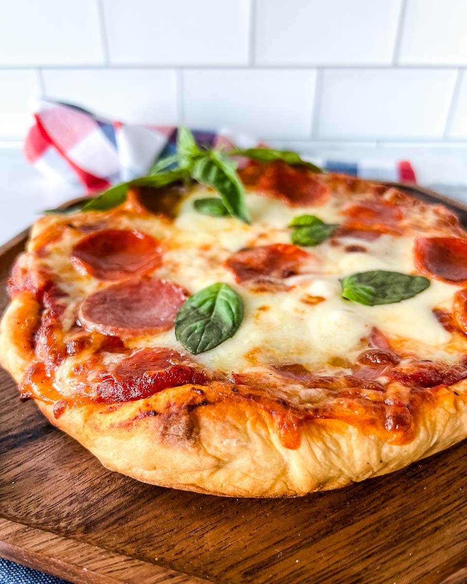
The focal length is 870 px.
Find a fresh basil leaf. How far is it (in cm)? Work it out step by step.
Position in the image: (123, 188)
Edges: (82, 209), (185, 170)
Span in the image = √((185 - 82)² + (209 - 170)²) = 110 px
Real span ≈ 5.4 cm
Distance from the camera = focal length × real span / span in the image = 870 × 5.4 / 110 = 42.7 cm
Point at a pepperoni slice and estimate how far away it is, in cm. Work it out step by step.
Position in the image: (146, 375)
Edges: (96, 388), (203, 371)
Span in the image = √((203 - 96)² + (388 - 371)²) = 108 px
Real span ≈ 4.1 cm
Distance from the camera = focal length × real span / span in the image = 870 × 4.1 / 108 = 33.0 cm
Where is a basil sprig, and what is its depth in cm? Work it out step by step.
Position in the image: (201, 173)
Edges: (52, 210), (315, 166)
Span in the image = √((315 - 52)² + (210 - 166)²) = 267 px
Real span ≈ 13.4 cm
Distance from the camera = focal length × real span / span in the image = 870 × 13.4 / 267 = 43.7 cm
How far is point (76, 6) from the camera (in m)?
0.52
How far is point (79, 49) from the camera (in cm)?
53.5
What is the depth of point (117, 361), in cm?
34.2
